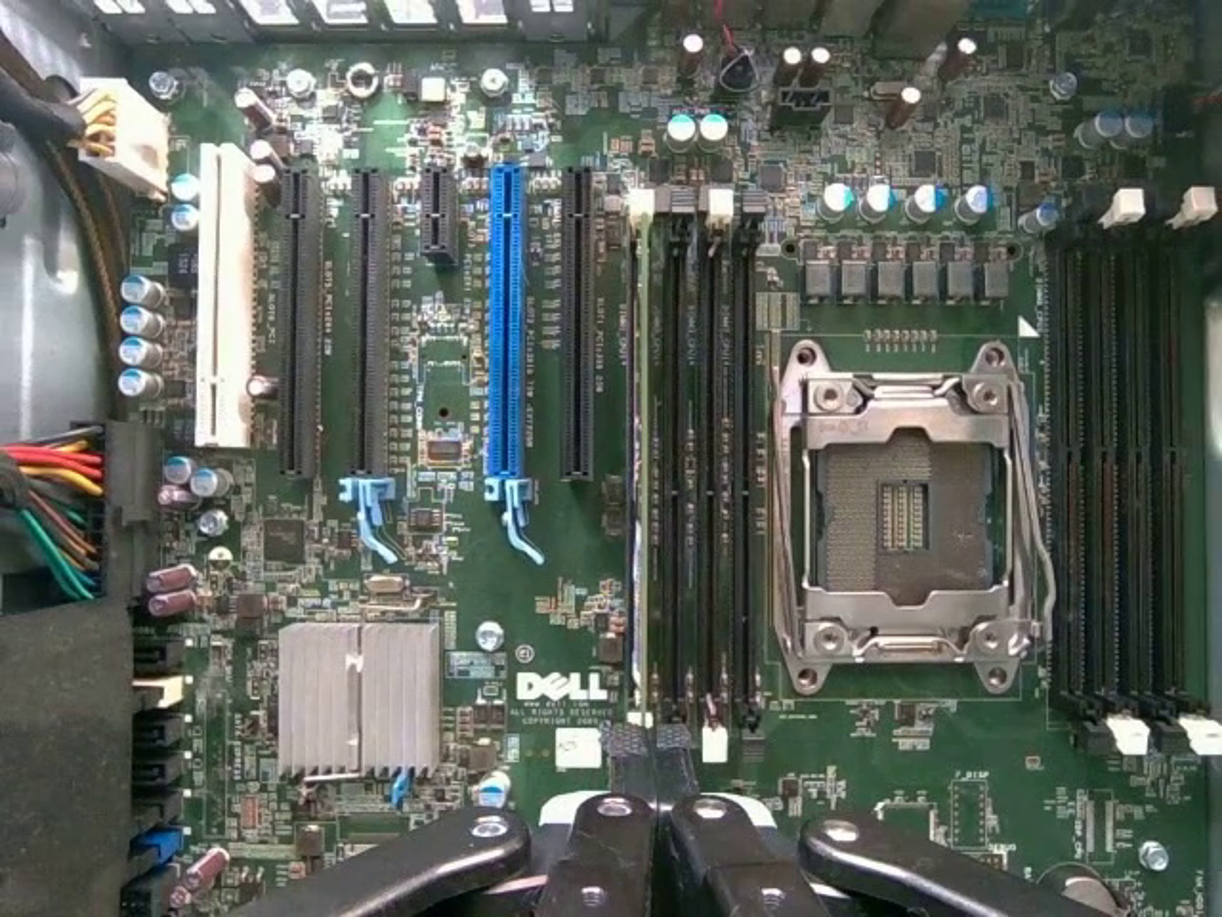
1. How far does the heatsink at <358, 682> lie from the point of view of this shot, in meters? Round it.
0.21 meters.
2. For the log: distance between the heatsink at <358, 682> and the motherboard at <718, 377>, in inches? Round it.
5 inches.
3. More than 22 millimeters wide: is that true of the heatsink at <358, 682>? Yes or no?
Yes.
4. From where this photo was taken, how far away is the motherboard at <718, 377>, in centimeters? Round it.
22 centimeters.
